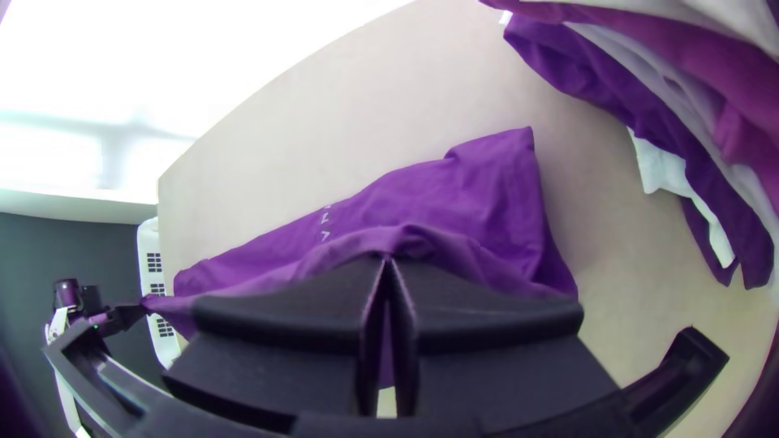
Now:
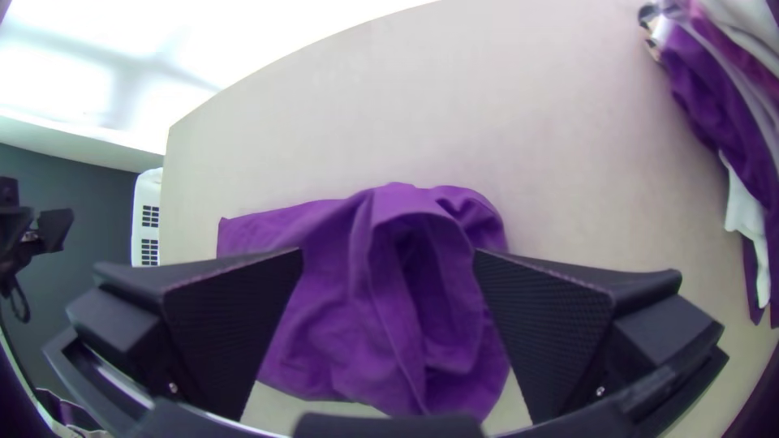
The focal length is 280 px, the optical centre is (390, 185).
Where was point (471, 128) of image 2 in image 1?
[364, 149]
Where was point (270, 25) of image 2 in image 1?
[220, 83]
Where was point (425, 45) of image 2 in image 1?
[328, 84]
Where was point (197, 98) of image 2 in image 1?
[177, 150]
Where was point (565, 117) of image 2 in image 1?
[439, 121]
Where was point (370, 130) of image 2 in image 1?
[296, 163]
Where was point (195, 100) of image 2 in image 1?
[176, 152]
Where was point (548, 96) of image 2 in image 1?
[423, 106]
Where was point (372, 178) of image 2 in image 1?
[301, 202]
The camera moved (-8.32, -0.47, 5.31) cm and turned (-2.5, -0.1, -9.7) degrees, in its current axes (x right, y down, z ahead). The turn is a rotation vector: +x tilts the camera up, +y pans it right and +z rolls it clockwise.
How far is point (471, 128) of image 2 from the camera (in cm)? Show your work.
In image 1: (364, 149)
Lens distortion: small
With the camera's turn undone = (364, 149) rotated by (2.5, 0.1, 9.7) degrees = (372, 133)
Shift in x = 372 − 471 = -99 px
Pixels from centre = 372 − 390 = -18 px
Depth = (focal length × move right − pixels from centre × move ahead) / shift = (280 × (-8.32) − (-18) × 5.31) / (-99) = (-2329.6 − (-95.58)) / (-99) = -2234.02 / (-99) = 22.6 cm
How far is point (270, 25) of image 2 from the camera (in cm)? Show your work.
In image 1: (220, 83)
Lens distortion: too large to triangulate
Depth ≈ 34.7 cm
